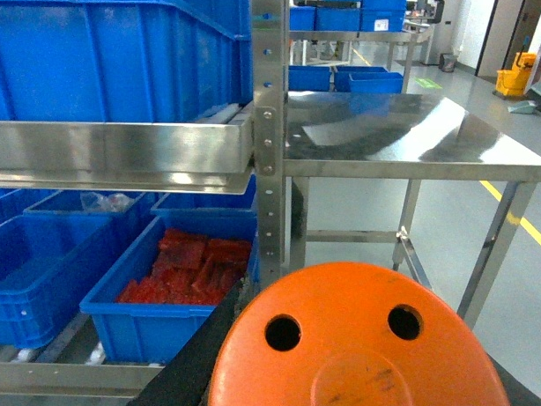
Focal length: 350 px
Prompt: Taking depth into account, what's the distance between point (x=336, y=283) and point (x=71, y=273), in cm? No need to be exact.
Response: 103 cm.

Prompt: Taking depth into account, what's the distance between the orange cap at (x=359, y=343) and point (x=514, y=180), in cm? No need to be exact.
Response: 81 cm.

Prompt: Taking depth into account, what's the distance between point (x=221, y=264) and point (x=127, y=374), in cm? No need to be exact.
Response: 37 cm.

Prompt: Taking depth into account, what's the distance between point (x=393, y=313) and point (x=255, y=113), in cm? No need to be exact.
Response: 55 cm.

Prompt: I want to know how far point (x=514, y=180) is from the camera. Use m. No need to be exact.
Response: 0.72 m.

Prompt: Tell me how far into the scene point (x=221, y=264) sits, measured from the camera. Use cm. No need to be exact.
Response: 105 cm.

